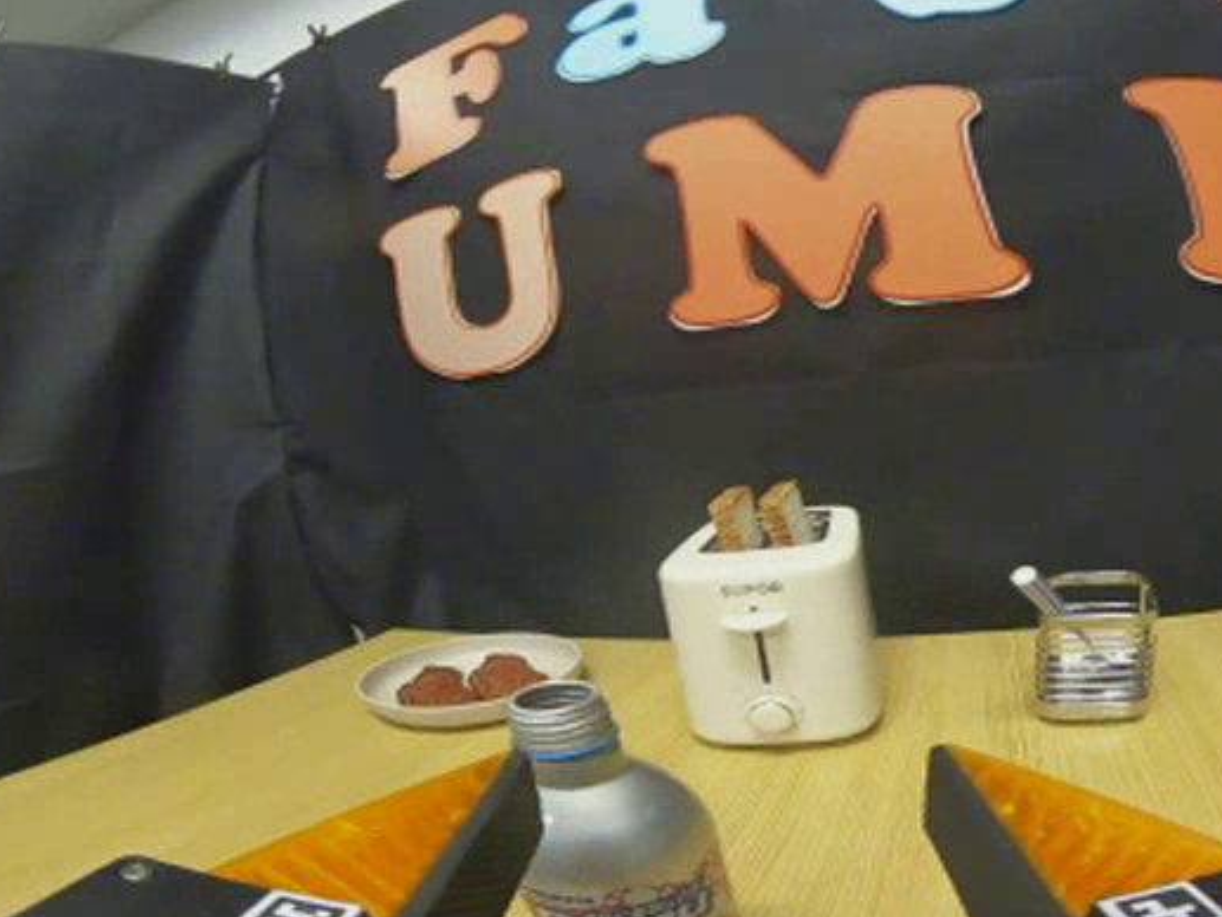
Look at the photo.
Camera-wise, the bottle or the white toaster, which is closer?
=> bottle
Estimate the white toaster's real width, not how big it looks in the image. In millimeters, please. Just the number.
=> 128
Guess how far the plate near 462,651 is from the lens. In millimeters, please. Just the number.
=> 773
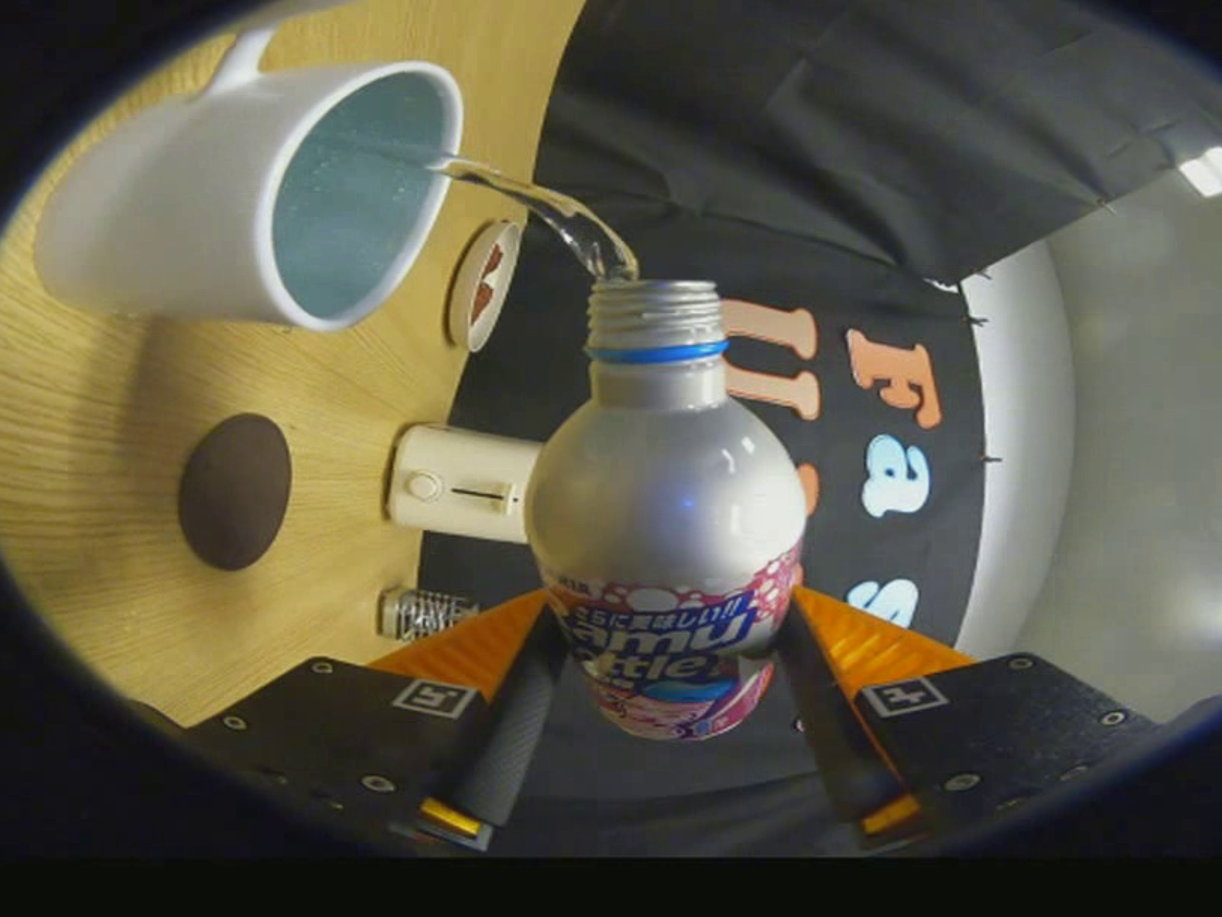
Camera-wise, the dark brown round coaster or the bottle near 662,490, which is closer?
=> bottle
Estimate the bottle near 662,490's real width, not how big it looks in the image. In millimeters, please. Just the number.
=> 62
